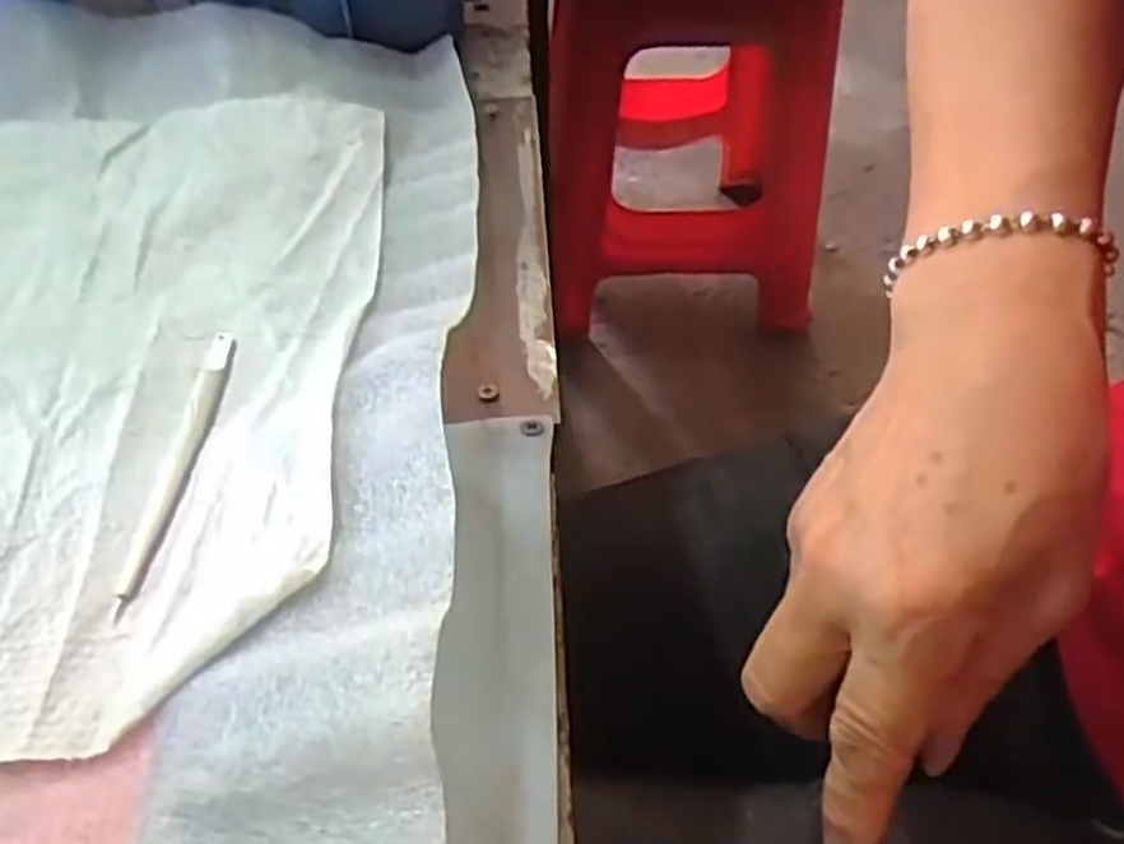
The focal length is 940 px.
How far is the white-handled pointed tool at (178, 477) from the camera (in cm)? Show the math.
Opposite edges: (229, 333), (115, 622)
Physical size across the line of sight: about 9.6 cm
Size in pixels = sqrt((229 - 115)^2 + (622 - 333)^2) = 311 px
Depth = focal length * physical size / size in pixels = 940 * 9.6 / 311 = 29.0 cm
